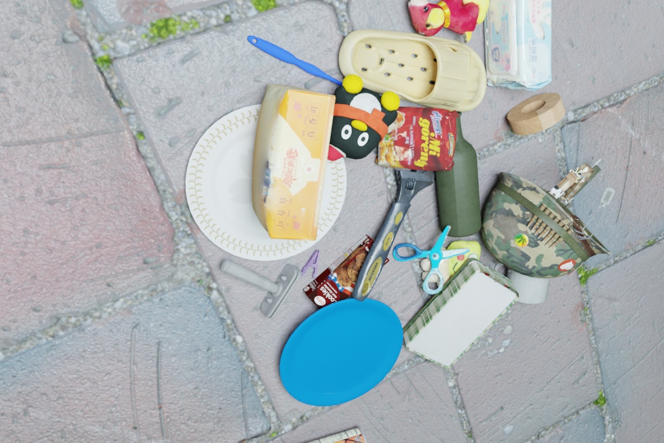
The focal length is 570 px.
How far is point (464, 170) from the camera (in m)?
0.92
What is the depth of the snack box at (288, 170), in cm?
78.3
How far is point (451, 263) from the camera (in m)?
0.99
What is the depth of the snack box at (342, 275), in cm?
95.0
